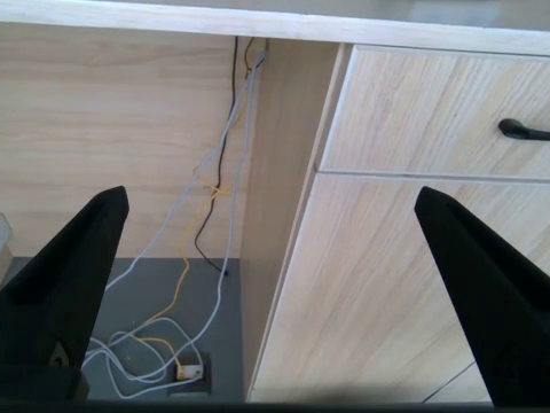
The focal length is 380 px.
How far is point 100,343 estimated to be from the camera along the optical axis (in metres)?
1.068

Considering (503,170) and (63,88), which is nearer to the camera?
(503,170)

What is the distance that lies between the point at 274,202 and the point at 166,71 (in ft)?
1.335

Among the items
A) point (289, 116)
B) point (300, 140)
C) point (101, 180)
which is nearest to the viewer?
point (300, 140)

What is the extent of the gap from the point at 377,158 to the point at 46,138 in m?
0.838

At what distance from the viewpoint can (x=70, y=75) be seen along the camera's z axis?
0.802 meters

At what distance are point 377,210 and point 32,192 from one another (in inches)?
38.73

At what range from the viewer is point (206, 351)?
1.100 m

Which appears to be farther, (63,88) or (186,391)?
(186,391)

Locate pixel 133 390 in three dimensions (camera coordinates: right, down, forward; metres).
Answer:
(-0.391, 0.508, 1.008)

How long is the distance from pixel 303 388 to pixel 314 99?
2.220 ft

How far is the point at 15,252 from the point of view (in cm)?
119.8

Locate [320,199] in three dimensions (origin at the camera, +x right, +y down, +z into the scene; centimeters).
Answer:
(5.3, -0.7, 46.4)

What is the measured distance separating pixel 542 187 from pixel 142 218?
973 millimetres

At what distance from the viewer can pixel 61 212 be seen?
110.0 cm

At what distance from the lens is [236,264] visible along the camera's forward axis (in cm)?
128.5

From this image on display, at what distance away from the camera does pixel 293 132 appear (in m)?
0.502

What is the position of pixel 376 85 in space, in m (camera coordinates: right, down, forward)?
(0.093, -0.111, 0.364)

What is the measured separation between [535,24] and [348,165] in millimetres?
201

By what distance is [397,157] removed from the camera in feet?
1.441

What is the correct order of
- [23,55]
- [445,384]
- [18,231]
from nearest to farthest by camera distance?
[23,55] → [445,384] → [18,231]

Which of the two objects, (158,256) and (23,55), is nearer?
(23,55)

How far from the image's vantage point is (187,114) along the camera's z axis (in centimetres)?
88.8
